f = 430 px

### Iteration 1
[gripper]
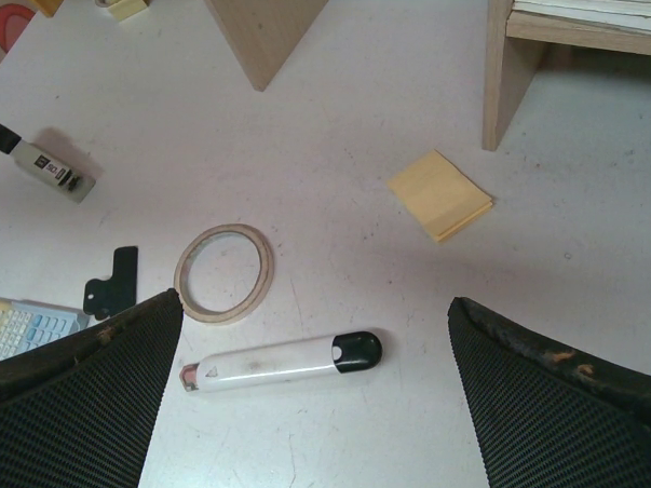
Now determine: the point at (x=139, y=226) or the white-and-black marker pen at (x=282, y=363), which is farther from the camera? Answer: the point at (x=139, y=226)
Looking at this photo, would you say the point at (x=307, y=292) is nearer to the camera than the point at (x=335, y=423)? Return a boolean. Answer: false
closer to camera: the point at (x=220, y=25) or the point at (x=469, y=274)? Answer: the point at (x=469, y=274)

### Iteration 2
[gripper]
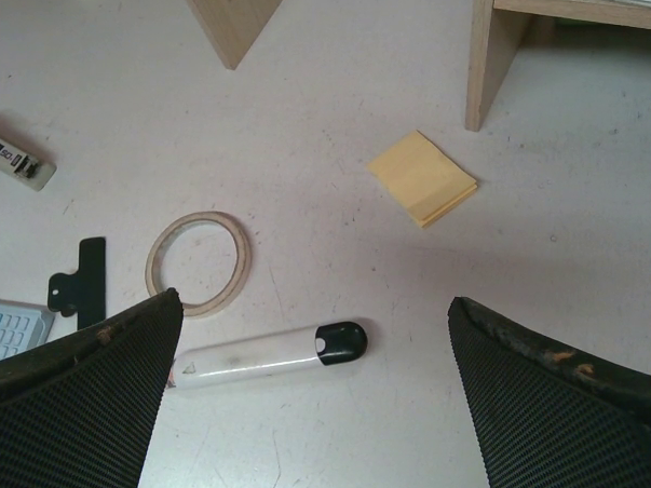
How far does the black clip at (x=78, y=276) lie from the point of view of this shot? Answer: around 37.2 cm
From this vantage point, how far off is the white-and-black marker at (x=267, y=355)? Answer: around 29.9 cm

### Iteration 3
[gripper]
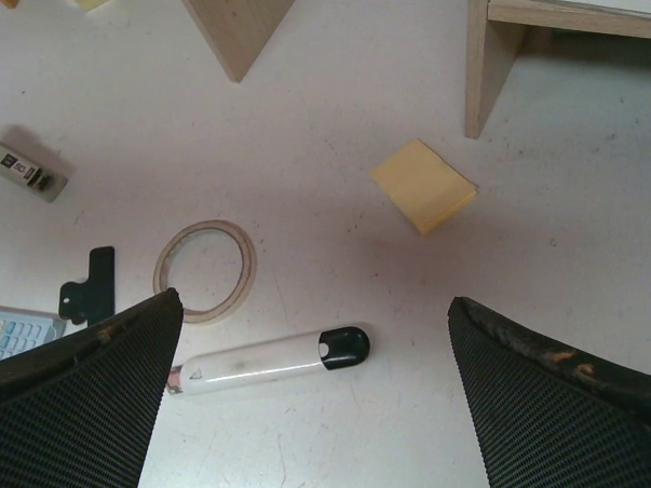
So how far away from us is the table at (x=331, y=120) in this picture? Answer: around 39.7 cm
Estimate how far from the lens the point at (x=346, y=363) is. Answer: around 28.8 cm

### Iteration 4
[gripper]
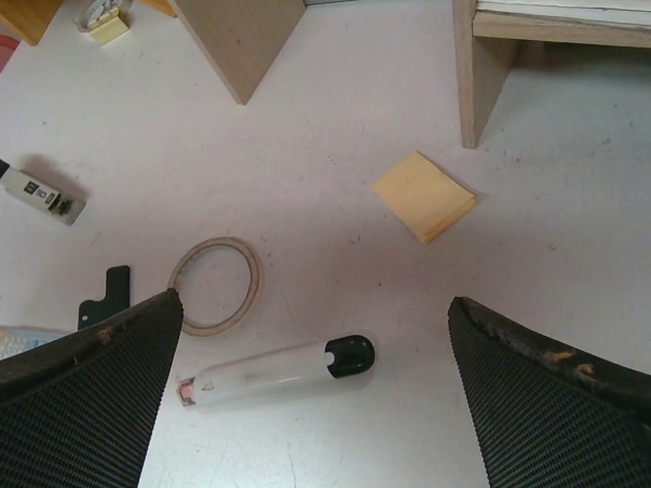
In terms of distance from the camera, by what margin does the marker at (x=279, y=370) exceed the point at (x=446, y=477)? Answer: around 4.9 cm
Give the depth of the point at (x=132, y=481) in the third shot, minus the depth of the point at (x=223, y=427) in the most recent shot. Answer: -21.3 cm
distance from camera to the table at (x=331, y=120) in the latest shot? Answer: around 42.2 cm
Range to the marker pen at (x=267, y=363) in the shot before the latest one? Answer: around 30.4 cm
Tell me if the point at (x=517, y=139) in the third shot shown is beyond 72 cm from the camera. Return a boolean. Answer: false
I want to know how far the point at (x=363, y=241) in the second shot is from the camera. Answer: around 33.1 cm
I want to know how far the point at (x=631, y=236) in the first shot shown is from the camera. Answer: around 29.5 cm
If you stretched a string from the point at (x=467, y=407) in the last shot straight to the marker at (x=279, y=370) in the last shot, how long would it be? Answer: around 13.2 cm
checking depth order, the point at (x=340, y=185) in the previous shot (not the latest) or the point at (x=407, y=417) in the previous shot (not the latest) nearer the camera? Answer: the point at (x=407, y=417) in the previous shot (not the latest)
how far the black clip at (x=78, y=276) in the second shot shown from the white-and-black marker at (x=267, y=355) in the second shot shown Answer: around 19.8 cm
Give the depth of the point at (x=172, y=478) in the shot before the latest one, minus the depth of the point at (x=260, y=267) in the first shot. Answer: -6.0 cm
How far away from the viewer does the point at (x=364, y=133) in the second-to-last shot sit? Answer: around 38.1 cm
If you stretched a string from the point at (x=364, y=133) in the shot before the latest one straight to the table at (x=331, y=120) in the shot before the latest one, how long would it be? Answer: around 3.7 cm
